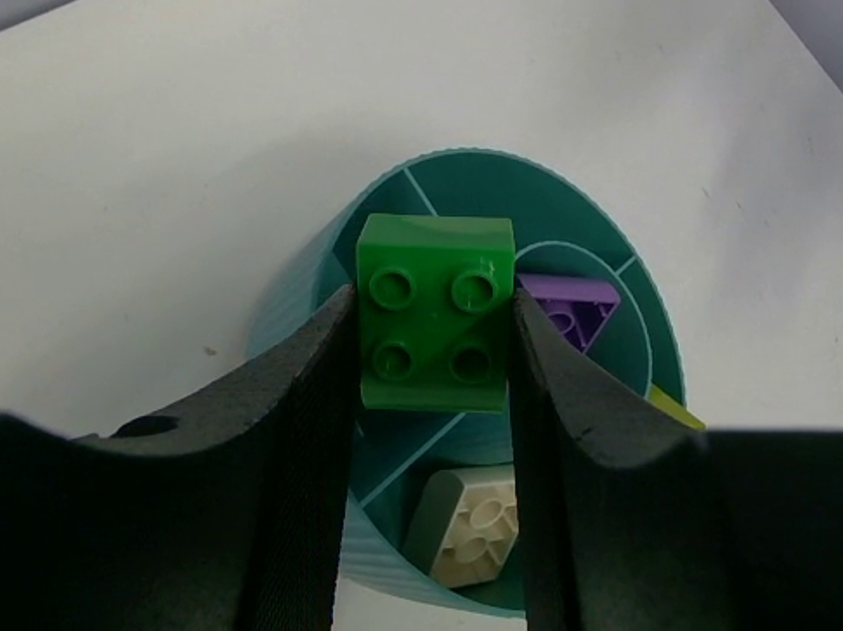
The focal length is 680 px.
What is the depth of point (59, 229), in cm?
24.2
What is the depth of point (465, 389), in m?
0.14
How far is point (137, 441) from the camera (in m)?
0.07
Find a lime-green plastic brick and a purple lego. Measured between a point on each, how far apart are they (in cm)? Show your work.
Lime-green plastic brick: at (436, 276), depth: about 13.8 cm
Purple lego: at (578, 305), depth: about 20.4 cm
Offset in the image plane: about 4.3 cm
Depth offset = 20.4 - 13.8 = 6.6 cm
Total distance = sqrt(offset in the image plane^2 + depth offset^2) = sqrt(4.3^2 + 6.6^2) = 7.9 cm
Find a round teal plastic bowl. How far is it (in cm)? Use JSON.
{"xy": [462, 193], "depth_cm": 25.7}
